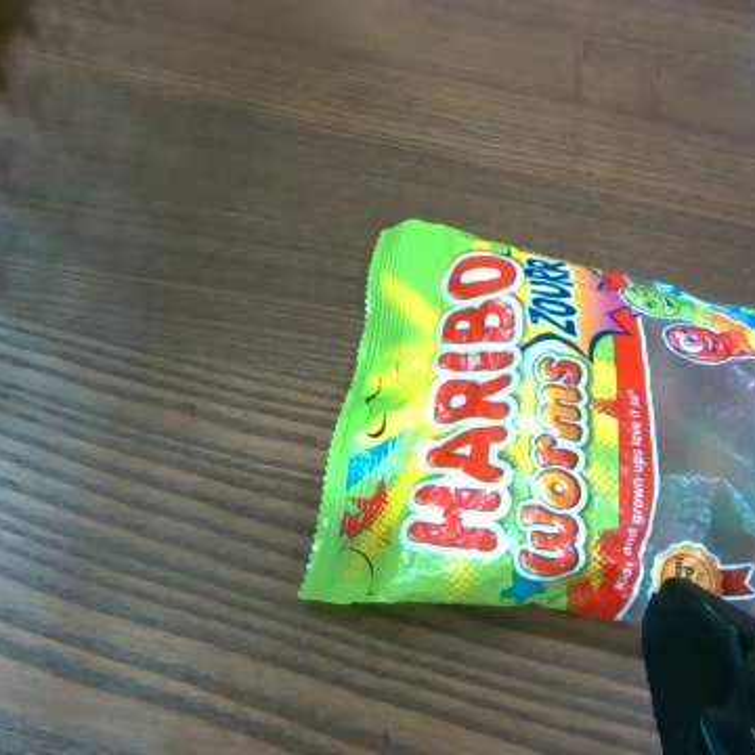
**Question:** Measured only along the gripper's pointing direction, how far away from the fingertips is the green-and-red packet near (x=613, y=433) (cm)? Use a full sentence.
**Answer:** The axial distance from the jaws to the green-and-red packet near (x=613, y=433) is 8.9 cm.

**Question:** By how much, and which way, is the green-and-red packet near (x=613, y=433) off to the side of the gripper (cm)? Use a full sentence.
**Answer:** Centering the tool tip on the green-and-red packet near (x=613, y=433) calls for a sideways translation of 8.6 cm to the right.

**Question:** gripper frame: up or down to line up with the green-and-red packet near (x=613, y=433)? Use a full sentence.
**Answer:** In the gripper's frame, the vertical direction toward the green-and-red packet near (x=613, y=433) is down.

